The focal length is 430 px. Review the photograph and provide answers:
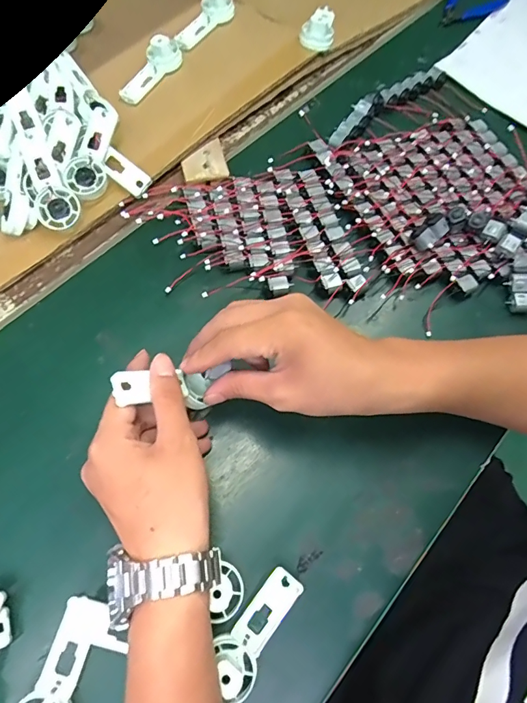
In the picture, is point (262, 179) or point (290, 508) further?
point (262, 179)

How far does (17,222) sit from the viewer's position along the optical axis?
40.7 centimetres

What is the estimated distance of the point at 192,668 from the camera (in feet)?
0.809

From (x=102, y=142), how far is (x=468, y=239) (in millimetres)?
382

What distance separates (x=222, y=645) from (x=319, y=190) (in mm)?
414

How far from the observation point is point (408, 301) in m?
0.451

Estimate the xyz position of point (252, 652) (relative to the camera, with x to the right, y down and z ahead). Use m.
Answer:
(-0.008, 0.213, 0.307)

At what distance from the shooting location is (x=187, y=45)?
514 millimetres

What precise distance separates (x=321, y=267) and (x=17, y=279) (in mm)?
291

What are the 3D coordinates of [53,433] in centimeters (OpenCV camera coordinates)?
(-17.8, 6.9, 36.6)

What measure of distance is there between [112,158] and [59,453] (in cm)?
28.9

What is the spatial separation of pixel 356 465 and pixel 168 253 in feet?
0.867

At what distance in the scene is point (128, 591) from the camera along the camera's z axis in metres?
0.257

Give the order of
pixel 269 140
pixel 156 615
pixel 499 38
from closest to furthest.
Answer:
pixel 156 615
pixel 269 140
pixel 499 38

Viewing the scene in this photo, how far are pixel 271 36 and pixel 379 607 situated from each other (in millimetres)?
610

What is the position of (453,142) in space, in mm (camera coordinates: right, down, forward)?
(217, -239, 495)

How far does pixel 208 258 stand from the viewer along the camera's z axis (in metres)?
0.417

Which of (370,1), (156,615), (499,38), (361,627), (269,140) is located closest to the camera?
(156,615)

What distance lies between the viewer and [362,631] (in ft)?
1.074

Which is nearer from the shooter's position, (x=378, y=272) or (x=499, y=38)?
(x=378, y=272)

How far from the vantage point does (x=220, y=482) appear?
0.360 meters

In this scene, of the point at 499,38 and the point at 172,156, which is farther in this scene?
the point at 499,38

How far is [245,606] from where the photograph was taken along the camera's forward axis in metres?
0.324
